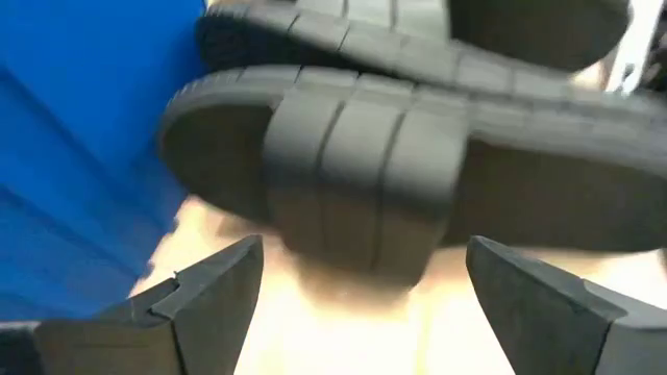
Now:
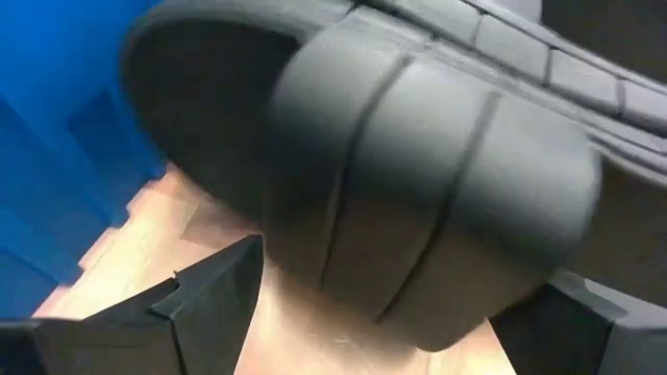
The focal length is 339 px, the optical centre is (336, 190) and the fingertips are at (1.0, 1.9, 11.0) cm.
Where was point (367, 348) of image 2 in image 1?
[365, 294]
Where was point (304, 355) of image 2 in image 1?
[316, 312]
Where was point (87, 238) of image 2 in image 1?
[148, 242]
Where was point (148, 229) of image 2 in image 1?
[192, 232]
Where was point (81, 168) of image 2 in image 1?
[141, 194]
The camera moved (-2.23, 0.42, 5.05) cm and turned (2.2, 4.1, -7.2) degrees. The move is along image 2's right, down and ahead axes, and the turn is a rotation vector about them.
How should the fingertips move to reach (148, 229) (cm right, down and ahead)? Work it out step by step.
Match in image 1: (192, 232)
Lens distortion: small
With the camera's turn undone = (192, 232) rotated by (-2.2, -4.1, 7.2) degrees = (157, 226)
Disparity in x = 157 - 148 = 9 px, too small to triangulate
Depth ≈ 17.0 cm
Right of the camera = (x - centre x) × depth / focal length = (148 - 336) × 17.0 / 339 = -9.4 cm
Down from the camera = (y - centre y) × depth / focal length = (229 - 190) × 17.0 / 339 = 2.0 cm
Offset = (right, down, depth) - fingertips = (-9.4, 2.0, 17.0) - (1.0, 1.9, 11.0) = (-10.4, 0.1, 6.0) cm
Between the fingers? no
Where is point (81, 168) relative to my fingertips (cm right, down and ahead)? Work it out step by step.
Match in image 1: (141, 194)
Lens distortion: small
With the camera's turn undone = (141, 194) rotated by (-2.2, -4.1, 7.2) degrees = (108, 180)
Disparity in x = 108 - 81 = 27 px
Pixels from centre = 108 - 336 = -228 px
Depth = (focal length × move right - pixels from centre × move ahead) / disparity = (339 × (-2.23) - (-228) × 5.05) / 27 = (-755.97 - (-1151.4)) / 27 = 395.43 / 27 = 14.6 cm
Right of the camera = (x - centre x) × depth / focal length = (81 - 336) × 14.6 / 339 = -11.0 cm
Down from the camera = (y - centre y) × depth / focal length = (168 - 190) × 14.6 / 339 = -0.9 cm
Offset = (right, down, depth) - fingertips = (-11.0, -0.9, 14.6) - (1.0, 1.9, 11.0) = (-12.0, -2.8, 3.6) cm
Between the fingers? no
